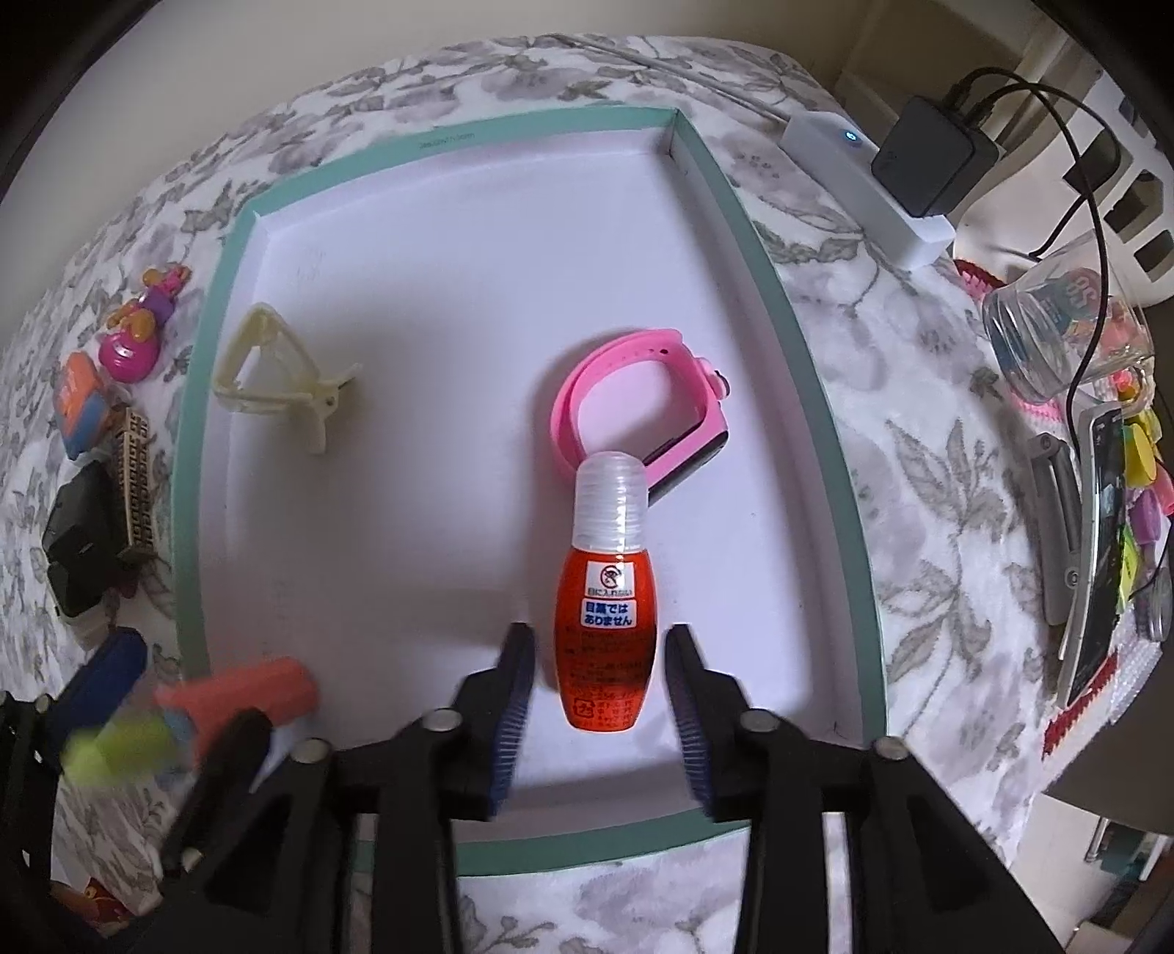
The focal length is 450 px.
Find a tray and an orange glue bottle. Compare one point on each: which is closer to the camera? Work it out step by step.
Tray: at (467, 260), depth ~ 16.1 cm
Orange glue bottle: at (605, 610), depth ~ 10.9 cm
Compare the depths: 10.9 < 16.1
Closer: orange glue bottle
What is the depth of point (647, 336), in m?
0.140
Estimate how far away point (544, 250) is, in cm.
16.2
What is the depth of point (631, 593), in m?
0.110
